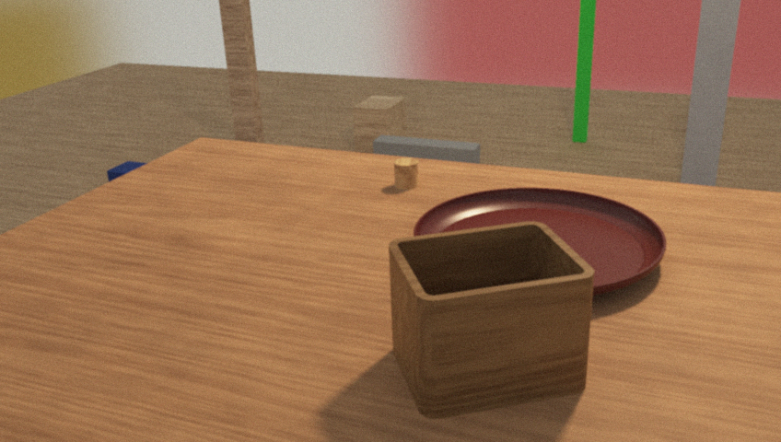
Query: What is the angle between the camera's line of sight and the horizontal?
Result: 23°
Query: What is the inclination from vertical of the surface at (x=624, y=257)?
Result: 90°
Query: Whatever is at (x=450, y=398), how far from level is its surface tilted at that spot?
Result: 90°
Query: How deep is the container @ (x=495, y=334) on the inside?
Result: 8.1 cm
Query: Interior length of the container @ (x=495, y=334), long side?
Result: 10.5 cm
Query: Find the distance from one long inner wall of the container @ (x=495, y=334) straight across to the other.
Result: 8.1 cm
